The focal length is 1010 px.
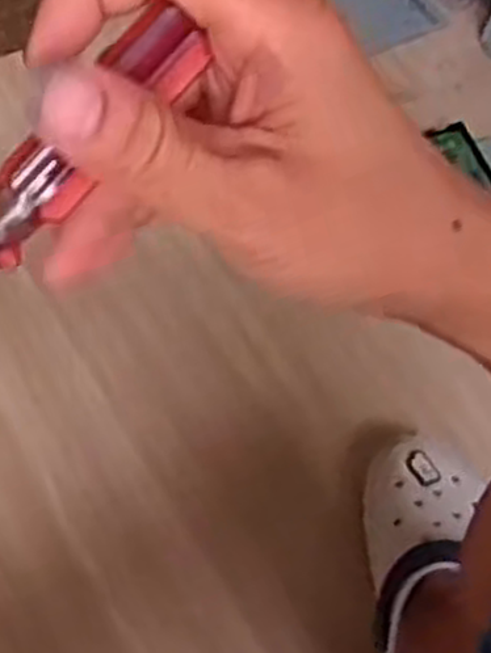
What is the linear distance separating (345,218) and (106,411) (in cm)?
66.6

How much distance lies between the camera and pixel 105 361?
0.932m

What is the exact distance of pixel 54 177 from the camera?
26.4 centimetres

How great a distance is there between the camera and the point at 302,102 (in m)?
0.254

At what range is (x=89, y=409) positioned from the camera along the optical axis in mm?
891

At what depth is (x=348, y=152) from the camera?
0.254m

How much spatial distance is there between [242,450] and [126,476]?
112 millimetres

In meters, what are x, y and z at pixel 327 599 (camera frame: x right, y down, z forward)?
(0.065, 0.221, 0.820)

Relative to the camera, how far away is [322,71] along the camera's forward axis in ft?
0.838

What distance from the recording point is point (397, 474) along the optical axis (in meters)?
0.833

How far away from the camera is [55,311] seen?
93.8 centimetres

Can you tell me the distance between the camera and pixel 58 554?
81.6cm

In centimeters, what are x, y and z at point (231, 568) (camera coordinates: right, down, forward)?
(-1.2, 19.8, 82.5)

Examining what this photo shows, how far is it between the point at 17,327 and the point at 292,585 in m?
0.341

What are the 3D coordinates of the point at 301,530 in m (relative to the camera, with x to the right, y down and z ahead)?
(0.045, 0.170, 0.843)

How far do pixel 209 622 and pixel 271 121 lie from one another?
618 mm
